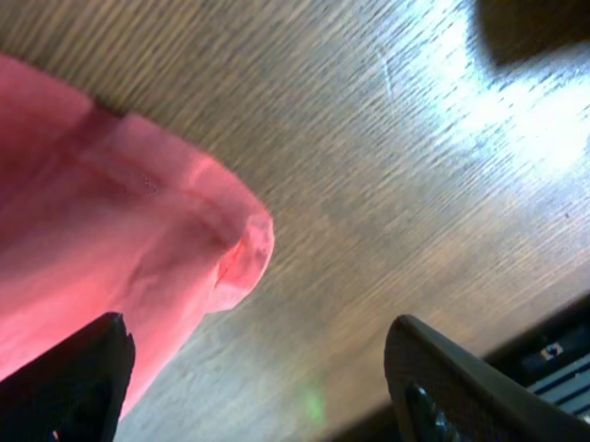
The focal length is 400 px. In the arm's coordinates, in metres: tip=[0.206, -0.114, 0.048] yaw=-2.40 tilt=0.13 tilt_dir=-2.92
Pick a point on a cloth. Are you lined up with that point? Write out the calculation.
Cloth: pixel (54, 216)
Where the gripper would land: (239, 238)
Gap right in the image: about -0.062 m
Gap up in the image: about 0.012 m
Image right, in the arm's axes = (cos(yaw), sin(yaw)) = (cos(-2.40), sin(-2.40)) = (-0.737, -0.675)
Image up, in the arm's axes = (-sin(yaw), cos(yaw)) = (0.675, -0.737)
Move = gap right * image right + gap up * image up = -0.062 * (-0.737, -0.675) + 0.012 * (0.675, -0.737) = (0.054, 0.033) m
Target = tip + move = (0.206, -0.114) + (0.054, 0.033) = (0.260, -0.081) m
Distance to move = sqrt(0.054^2 + 0.033^2) = 0.063 m
Lined up (within 0.02 m)? 0.063 >= 0.02, so no
